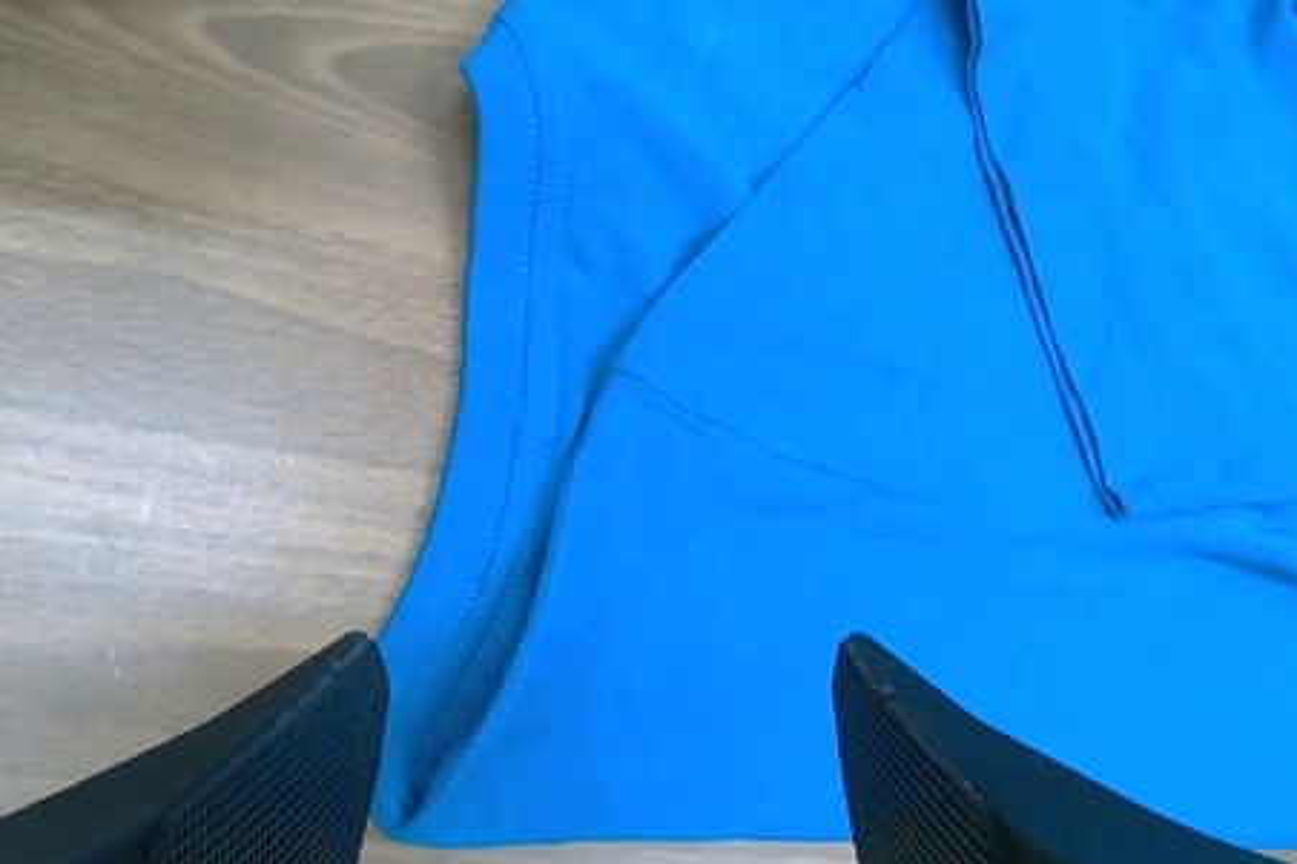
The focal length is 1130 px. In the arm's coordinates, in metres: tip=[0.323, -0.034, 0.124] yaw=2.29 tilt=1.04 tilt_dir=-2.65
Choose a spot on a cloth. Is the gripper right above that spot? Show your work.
Cloth: at (1008, 245)
Spot straight below the gripper: (446, 660)
Error right in the image ≈ 0.153 m
Error up in the image ≈ 0.114 m
Image right, in the arm's axes = (cos(yaw), sin(yaw)) = (cos(2.29), sin(2.29)) = (-0.659, 0.752)
Image up, in the arm's axes = (-sin(yaw), cos(yaw)) = (-0.752, -0.659)
Move = error right × image right + error up × image up = 0.153 × (-0.659, 0.752) + 0.114 × (-0.752, -0.659) = (-0.187, 0.040) m
Target = tip + move = (0.323, -0.034) + (-0.187, 0.040) = (0.136, 0.006) m
Length of the move = √((-0.187)² + 0.040²) = 0.191 m
Lined up (within 0.02 m)? 0.191 ≥ 0.02, so no
